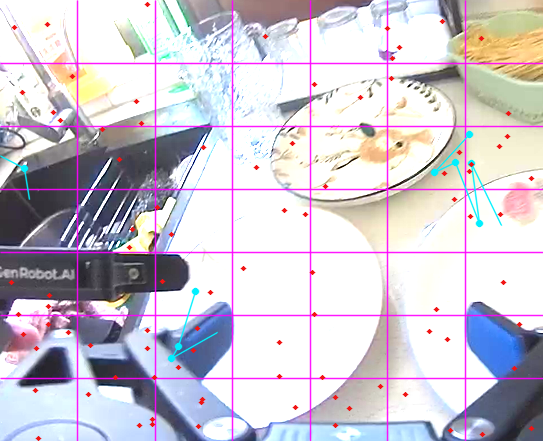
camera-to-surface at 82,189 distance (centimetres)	81
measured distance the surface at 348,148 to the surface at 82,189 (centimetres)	62
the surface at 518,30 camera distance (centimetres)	37
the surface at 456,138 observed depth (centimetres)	37
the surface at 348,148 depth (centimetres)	41
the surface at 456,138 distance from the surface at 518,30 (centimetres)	16
